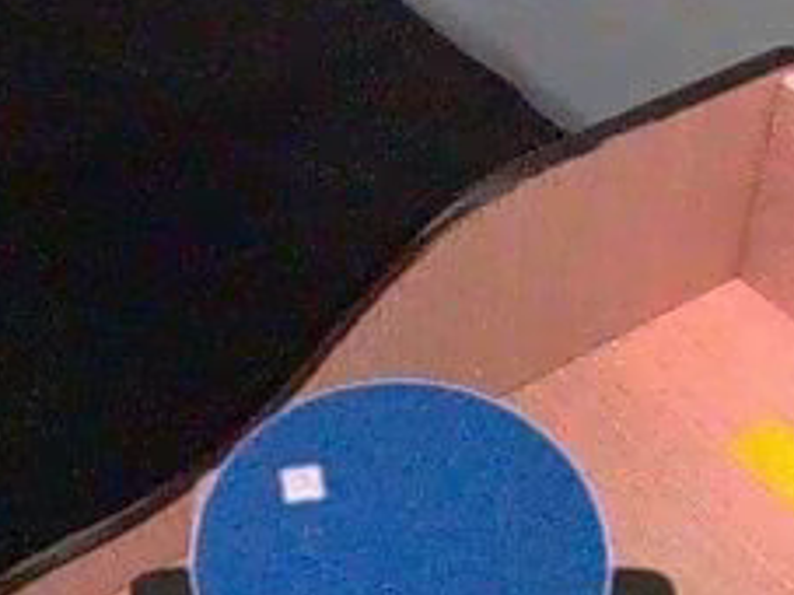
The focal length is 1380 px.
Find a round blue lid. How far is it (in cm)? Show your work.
Position in the image: (397, 540)
Opposite edges: (190, 565), (606, 565)
Apparent size = 606 − 190 = 416 px
Real size ≈ 4.5 cm
Distance = focal length × real size ÷ apparent size = 1380 × 4.5 ÷ 416 = 14.9 cm
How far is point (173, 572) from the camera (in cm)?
15.4
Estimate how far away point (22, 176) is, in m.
0.476
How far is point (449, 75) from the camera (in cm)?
51.9
